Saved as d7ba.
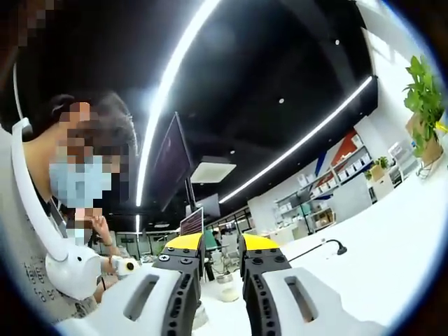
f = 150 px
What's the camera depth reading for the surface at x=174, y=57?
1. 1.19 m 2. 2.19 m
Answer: 1
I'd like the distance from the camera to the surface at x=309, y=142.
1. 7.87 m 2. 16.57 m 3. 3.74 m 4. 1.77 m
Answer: 3
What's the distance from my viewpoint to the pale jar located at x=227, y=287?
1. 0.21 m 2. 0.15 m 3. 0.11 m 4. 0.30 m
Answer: 4
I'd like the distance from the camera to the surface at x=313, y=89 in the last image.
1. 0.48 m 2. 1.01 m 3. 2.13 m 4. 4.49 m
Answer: 3
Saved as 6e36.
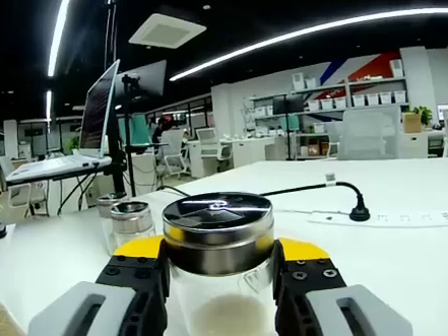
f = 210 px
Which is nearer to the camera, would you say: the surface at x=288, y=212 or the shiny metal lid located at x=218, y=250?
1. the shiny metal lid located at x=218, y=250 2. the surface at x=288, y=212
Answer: 1
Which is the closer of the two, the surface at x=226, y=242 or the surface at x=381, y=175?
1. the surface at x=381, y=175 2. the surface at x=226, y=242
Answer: 2
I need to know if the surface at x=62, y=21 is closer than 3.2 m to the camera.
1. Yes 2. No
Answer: 1
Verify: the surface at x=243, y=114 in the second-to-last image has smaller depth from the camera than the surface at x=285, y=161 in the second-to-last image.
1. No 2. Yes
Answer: 2
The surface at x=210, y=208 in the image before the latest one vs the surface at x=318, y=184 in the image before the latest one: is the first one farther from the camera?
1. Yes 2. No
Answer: 2
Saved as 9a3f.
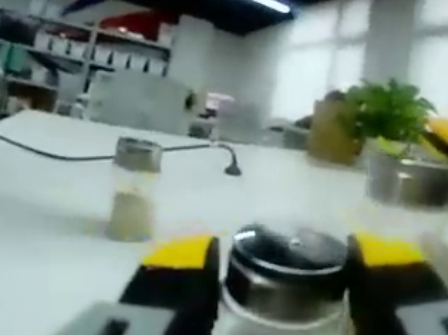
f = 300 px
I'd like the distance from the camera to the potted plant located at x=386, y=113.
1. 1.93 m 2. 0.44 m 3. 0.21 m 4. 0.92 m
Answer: 4
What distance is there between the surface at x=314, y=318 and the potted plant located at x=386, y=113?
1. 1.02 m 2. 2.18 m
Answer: 1
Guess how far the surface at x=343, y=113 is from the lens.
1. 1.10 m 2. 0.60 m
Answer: 1
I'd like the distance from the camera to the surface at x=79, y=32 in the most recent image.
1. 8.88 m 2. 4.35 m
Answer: 2
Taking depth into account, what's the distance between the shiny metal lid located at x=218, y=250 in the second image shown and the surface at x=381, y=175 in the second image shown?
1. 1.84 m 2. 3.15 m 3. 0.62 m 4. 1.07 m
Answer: 3
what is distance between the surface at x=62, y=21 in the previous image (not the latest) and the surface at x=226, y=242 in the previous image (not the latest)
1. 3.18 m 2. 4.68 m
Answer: 1
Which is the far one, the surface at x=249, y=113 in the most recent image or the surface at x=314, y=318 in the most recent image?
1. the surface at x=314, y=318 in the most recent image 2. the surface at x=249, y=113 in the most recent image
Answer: 2
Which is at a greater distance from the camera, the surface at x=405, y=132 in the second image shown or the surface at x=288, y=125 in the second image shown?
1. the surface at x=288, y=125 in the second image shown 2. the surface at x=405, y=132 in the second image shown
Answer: 1
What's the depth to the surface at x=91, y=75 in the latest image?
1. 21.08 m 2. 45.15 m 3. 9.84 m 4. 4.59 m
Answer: 4
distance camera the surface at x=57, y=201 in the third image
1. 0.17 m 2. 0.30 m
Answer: 2
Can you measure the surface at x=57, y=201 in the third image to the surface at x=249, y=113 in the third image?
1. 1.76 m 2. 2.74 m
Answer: 2
